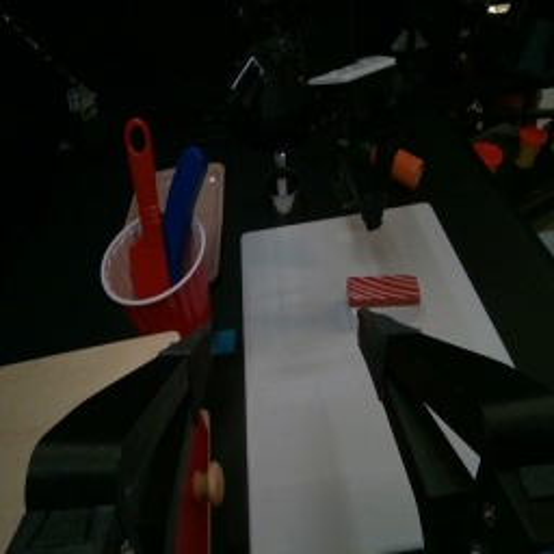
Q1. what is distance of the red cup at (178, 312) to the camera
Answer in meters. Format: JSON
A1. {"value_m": 0.317}

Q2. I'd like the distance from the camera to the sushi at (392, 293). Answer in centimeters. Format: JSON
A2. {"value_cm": 36.4}

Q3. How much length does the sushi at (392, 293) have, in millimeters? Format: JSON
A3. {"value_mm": 75}

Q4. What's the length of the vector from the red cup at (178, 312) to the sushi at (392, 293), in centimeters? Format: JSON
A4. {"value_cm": 22.2}

